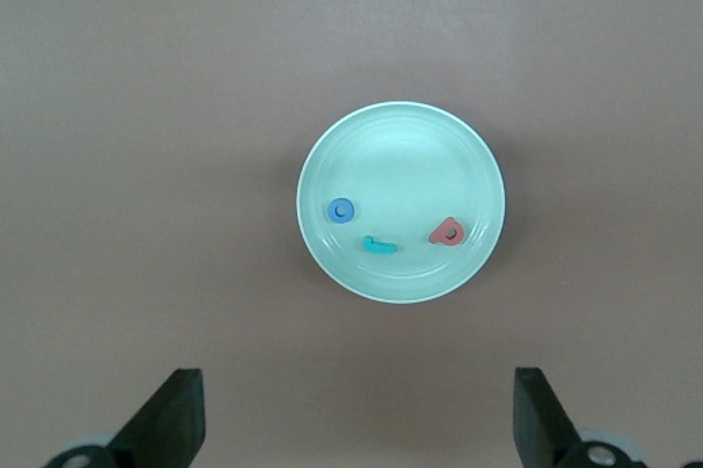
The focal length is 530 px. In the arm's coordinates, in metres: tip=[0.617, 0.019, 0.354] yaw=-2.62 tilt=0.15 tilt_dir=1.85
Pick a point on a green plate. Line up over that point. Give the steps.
Green plate: pixel (411, 168)
Going straight down, the gripper lands at: (395, 160)
Error right in the image ≈ 0.015 m
Error up in the image ≈ -0.008 m
Image right, in the arm's axes = (cos(yaw), sin(yaw)) = (cos(-2.62), sin(-2.62)) = (-0.867, -0.498)
Image up, in the arm's axes = (-sin(yaw), cos(yaw)) = (0.498, -0.867)
Move = error right × image right + error up × image up = 0.015 × (-0.867, -0.498) + (-0.008) × (0.498, -0.867) = (-0.017, -0.001) m
Goal = tip + move = (0.617, 0.019) + (-0.017, -0.001) = (0.600, 0.018) m
Distance to move = √((-0.017)² + (-0.001)²) = 0.017 m
Lined up already (within 0.02 m)? 0.017 < 0.02, so yes
